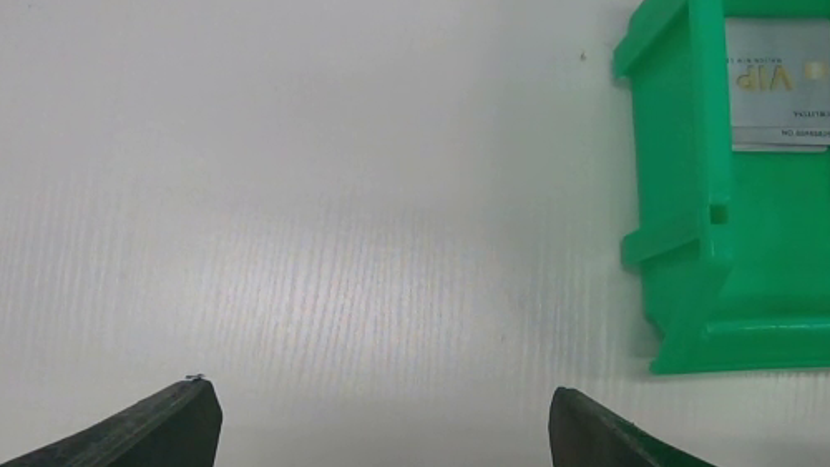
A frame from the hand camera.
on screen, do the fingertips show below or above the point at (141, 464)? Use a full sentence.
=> The fingertips appear above the point at (141, 464) in the picture.
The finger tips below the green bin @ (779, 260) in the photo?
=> Yes.
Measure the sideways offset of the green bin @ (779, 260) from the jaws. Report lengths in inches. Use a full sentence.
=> In the left-right direction, the green bin is displaced from the claw by 7.1 inches right.
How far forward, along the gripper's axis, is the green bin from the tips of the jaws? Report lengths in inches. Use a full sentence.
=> Along the gripper's pointing direction, the green bin lies ahead of the fingertips by 5.3 inches.
